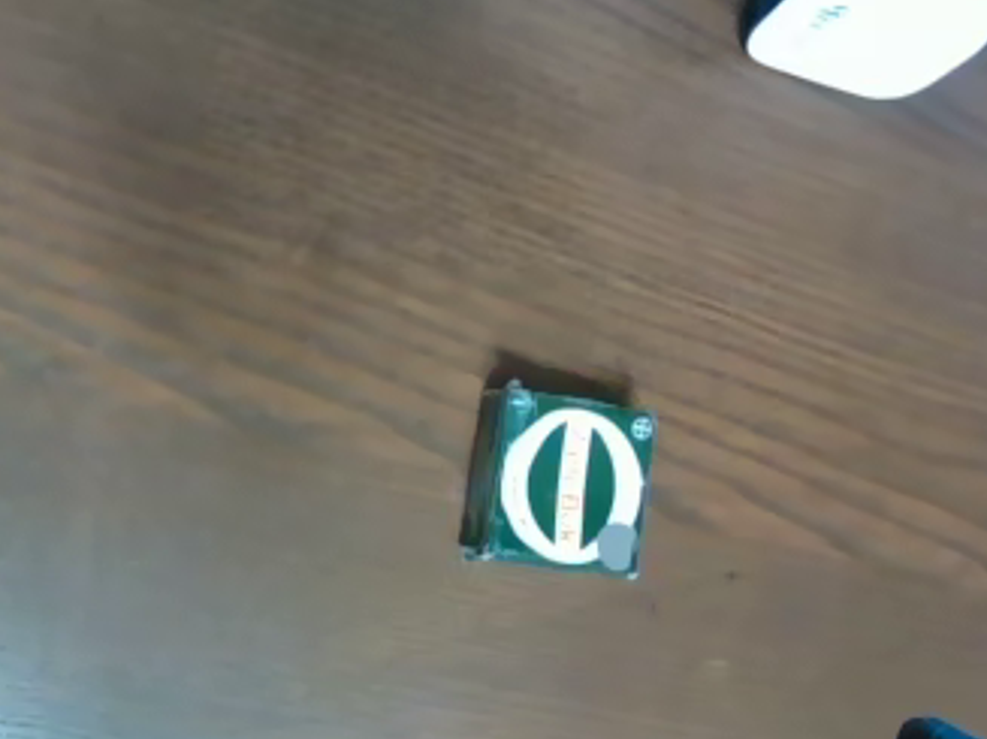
Input: From the camera, how far is the dark green ointment box? (in centimetres)
Output: 35.9 centimetres
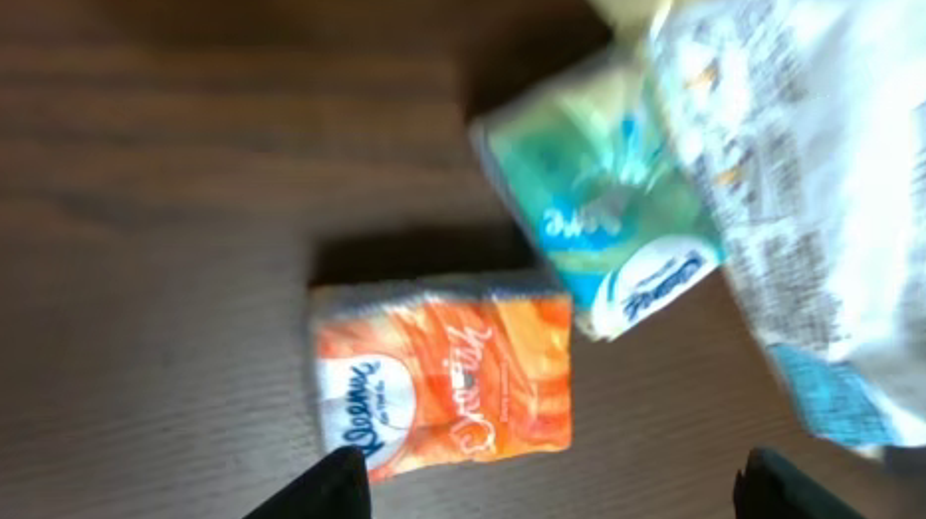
Input: From the camera, how far is the orange packet? (in centimetres)
Output: 17.5 centimetres
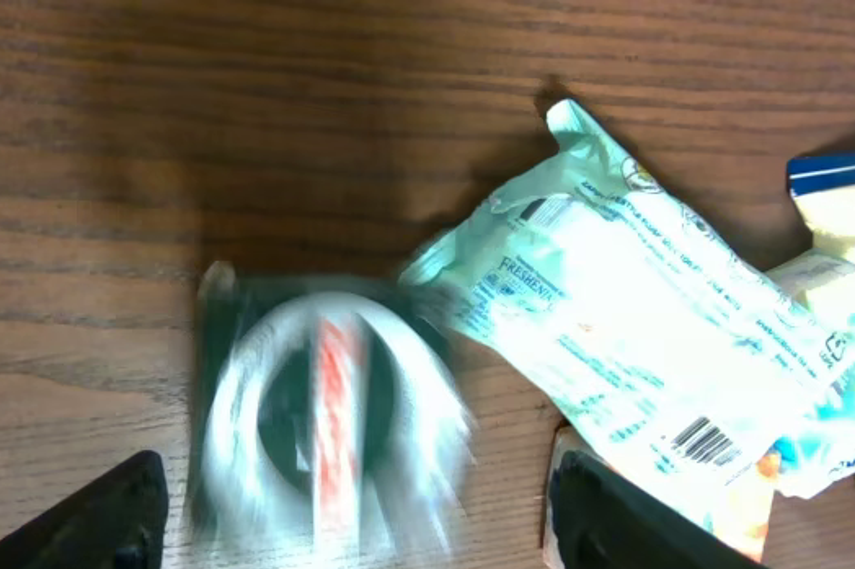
Input: From the camera, how far is the small blue-green packet at (679, 357)? (in centimetres)
Output: 14.5 centimetres
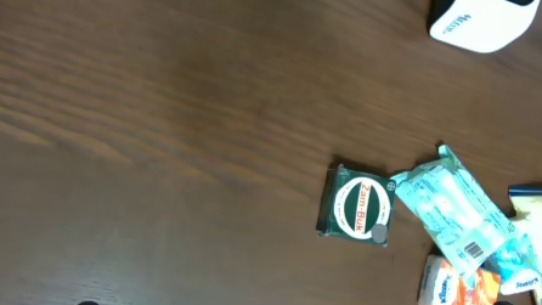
Input: From the camera, how far is the dark green packet at (356, 204)? (in centimetres)
Output: 35.8 centimetres
